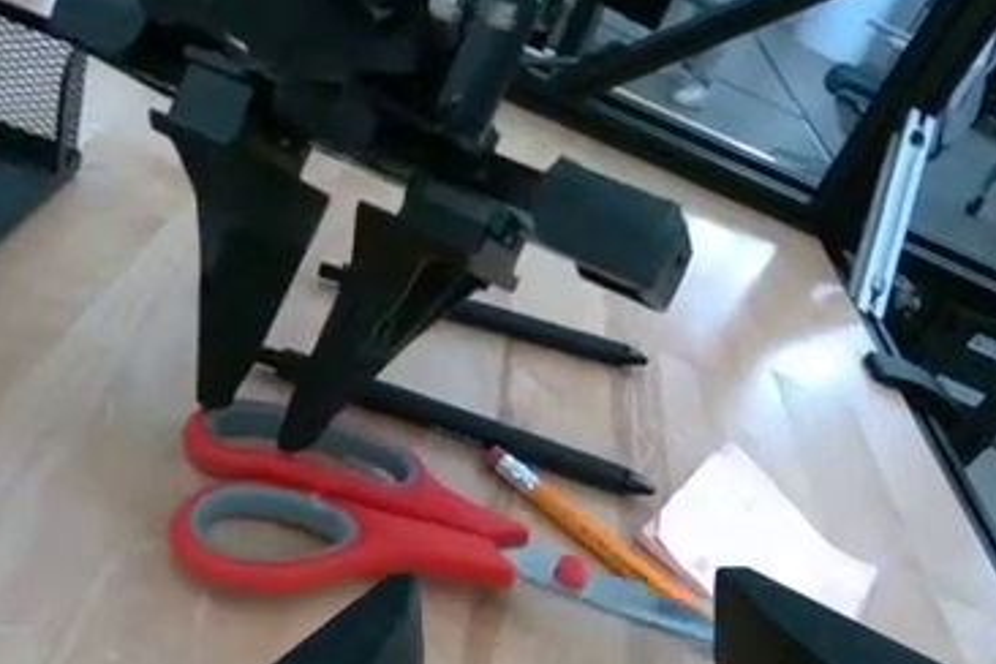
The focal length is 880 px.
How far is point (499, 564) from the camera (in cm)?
24.5
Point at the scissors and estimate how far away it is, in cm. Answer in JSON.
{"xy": [393, 521], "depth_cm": 24.4}
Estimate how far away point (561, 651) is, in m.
0.24
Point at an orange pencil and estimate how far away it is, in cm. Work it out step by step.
Position in the image: (548, 499)
Edge pixels: (489, 456), (692, 611)
Size in pixels = √((692 − 489)² + (611 − 456)²) = 255 px
Real size ≈ 8.0 cm
Depth = focal length × real size ÷ size in pixels = 880 × 8.0 ÷ 255 = 27.6 cm
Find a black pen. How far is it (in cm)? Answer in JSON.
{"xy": [453, 423], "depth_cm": 29.5}
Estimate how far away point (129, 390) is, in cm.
25.5
